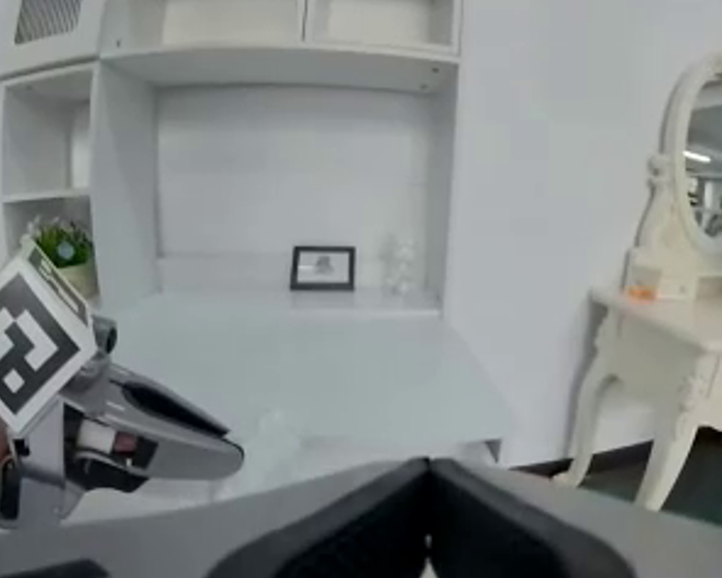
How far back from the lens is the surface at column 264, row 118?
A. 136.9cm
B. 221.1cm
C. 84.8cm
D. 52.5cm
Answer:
C. 84.8cm
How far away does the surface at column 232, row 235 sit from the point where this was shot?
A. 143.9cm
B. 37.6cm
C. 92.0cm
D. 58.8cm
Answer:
C. 92.0cm
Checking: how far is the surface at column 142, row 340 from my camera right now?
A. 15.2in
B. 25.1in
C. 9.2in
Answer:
B. 25.1in
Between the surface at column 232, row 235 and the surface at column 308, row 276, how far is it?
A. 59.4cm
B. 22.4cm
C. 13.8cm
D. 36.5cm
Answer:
B. 22.4cm
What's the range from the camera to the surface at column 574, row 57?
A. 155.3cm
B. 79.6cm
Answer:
B. 79.6cm
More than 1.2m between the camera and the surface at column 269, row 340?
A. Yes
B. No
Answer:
B. No
